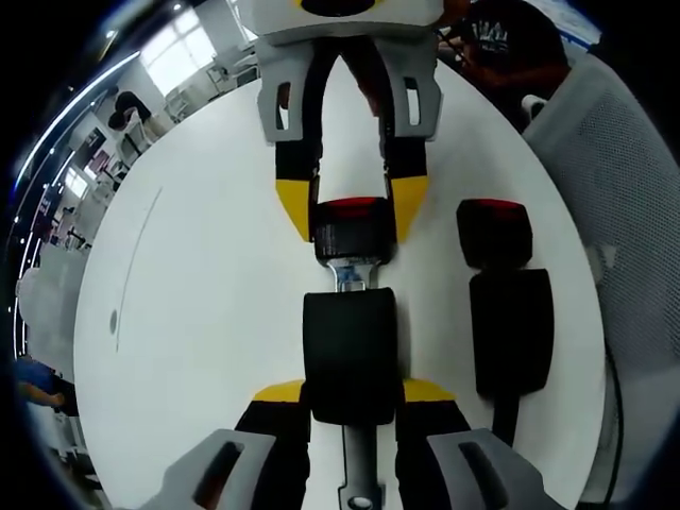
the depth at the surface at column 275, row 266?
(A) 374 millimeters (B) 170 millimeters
(B)
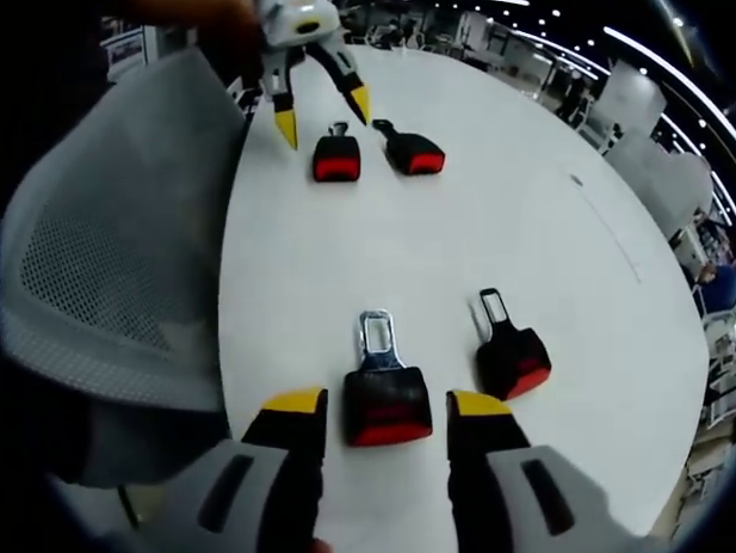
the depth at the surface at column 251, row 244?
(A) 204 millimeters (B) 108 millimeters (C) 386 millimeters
(A)
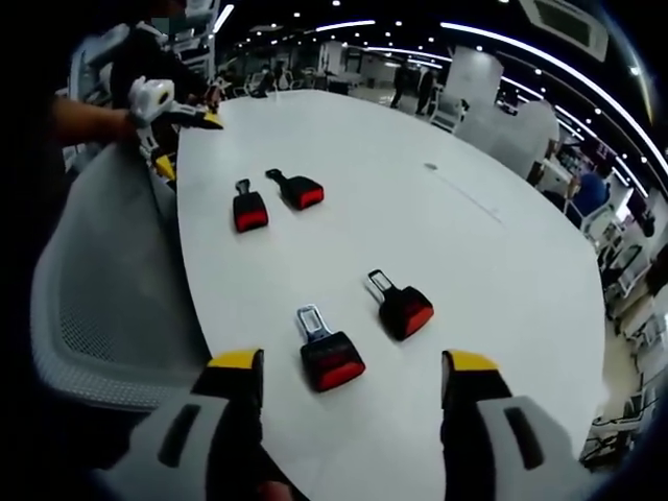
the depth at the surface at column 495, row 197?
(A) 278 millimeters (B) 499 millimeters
(B)
